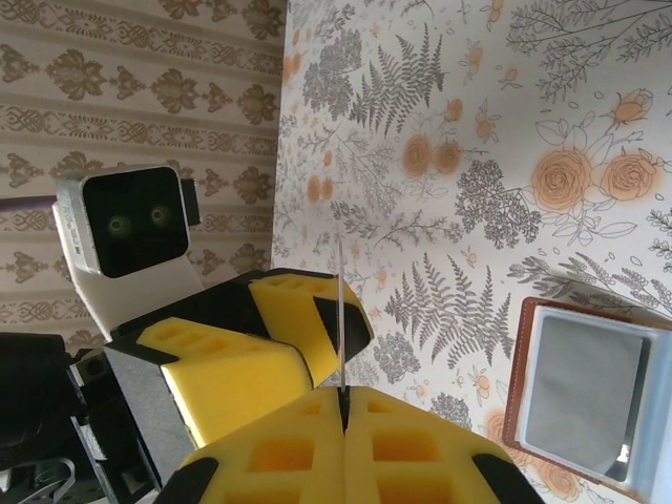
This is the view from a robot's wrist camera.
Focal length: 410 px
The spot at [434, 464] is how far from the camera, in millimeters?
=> 60 millimeters
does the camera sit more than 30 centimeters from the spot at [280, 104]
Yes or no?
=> yes
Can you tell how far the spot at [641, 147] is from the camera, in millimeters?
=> 228 millimeters
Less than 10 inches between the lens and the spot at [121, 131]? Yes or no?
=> no
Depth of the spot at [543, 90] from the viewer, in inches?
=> 10.9 inches
